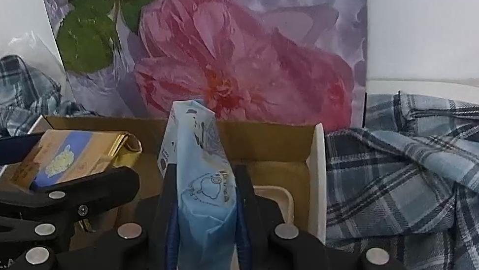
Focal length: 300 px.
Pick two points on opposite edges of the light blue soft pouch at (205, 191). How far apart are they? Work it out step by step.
Physical size ≈ 2.0 cm
Opposite edges: (177, 197), (235, 186)
Size in pixels = √((235 − 177)² + (197 − 186)²) = 59 px
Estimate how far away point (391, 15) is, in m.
0.21
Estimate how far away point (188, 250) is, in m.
0.09
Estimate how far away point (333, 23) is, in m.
0.16
